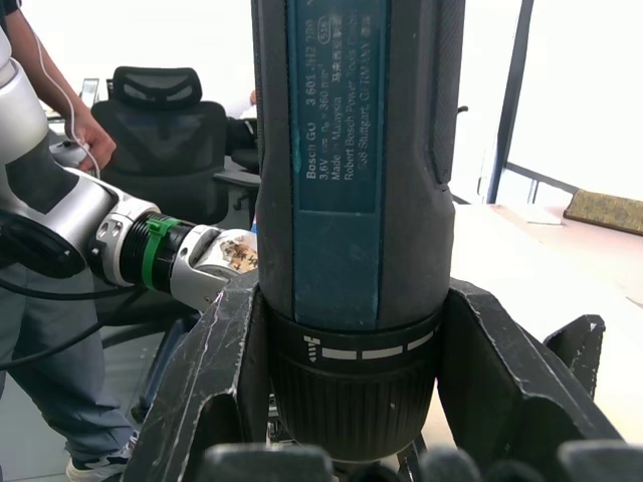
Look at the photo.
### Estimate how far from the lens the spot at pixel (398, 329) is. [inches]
From where the picture was taken, the spot at pixel (398, 329) is about 3 inches away.

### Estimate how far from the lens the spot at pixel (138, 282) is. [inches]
From where the picture was taken, the spot at pixel (138, 282) is about 11 inches away.

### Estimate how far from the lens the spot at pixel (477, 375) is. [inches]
From where the picture was taken, the spot at pixel (477, 375) is about 3 inches away.

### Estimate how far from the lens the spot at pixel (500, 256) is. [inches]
From where the picture was taken, the spot at pixel (500, 256) is about 19 inches away.

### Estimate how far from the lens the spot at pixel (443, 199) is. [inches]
From where the picture was taken, the spot at pixel (443, 199) is about 3 inches away.

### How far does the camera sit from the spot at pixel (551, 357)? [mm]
The spot at pixel (551, 357) lies at roughly 63 millimetres from the camera.

